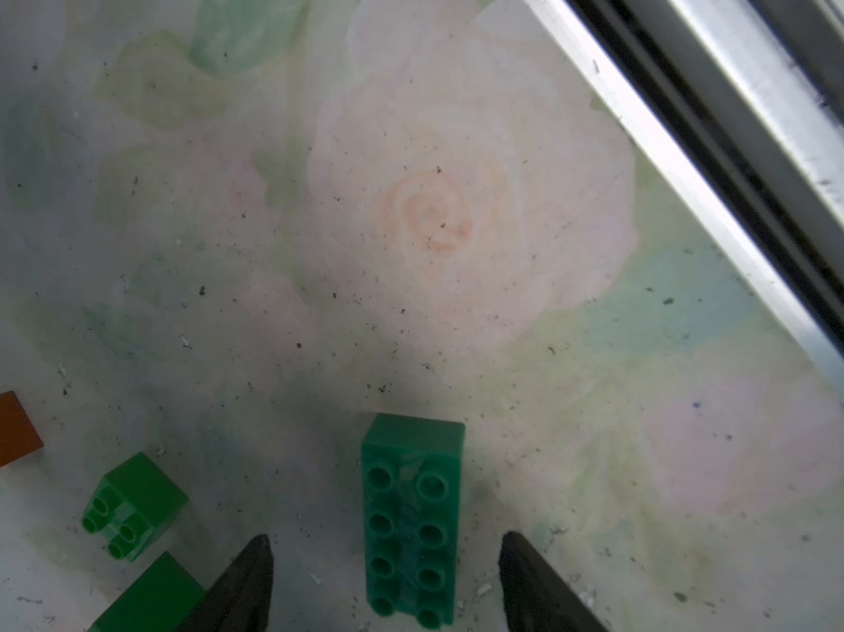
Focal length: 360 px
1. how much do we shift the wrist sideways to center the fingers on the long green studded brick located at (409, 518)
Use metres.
Right 0.007 m
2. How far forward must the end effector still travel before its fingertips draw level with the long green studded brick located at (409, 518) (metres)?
0.010 m
